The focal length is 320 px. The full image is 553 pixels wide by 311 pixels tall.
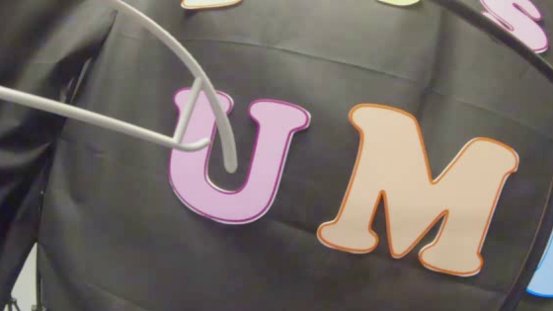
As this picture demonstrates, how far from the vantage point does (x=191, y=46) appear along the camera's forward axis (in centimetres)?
67.0

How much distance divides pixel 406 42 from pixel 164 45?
0.537m

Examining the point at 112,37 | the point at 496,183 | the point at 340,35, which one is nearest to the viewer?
the point at 496,183

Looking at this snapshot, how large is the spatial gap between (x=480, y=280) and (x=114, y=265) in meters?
0.787

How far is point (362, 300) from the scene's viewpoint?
1.674 ft

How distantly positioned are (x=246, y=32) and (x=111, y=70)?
36.5 centimetres

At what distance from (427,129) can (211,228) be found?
460 millimetres

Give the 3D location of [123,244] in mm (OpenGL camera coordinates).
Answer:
(-338, -214, -612)

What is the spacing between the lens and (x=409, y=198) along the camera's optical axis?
0.516 meters

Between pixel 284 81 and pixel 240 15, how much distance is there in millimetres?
234

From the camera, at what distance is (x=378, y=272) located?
0.514 metres

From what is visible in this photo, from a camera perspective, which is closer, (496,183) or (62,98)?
(496,183)

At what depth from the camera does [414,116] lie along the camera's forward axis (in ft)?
1.716

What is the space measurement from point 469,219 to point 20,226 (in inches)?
40.14

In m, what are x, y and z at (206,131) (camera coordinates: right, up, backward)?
(-0.136, 0.055, -0.613)

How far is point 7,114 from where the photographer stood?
1.721 feet

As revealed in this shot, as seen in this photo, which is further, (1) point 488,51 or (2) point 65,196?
(2) point 65,196

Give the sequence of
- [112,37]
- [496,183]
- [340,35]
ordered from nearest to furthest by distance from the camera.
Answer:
[496,183] < [340,35] < [112,37]

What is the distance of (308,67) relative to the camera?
597 mm

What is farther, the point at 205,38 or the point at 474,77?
the point at 205,38

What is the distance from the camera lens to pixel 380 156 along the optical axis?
530mm

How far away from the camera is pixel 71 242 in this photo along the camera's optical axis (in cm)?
63.6

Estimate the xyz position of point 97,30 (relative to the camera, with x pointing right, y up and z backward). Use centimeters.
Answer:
(-47.3, 41.8, -70.5)
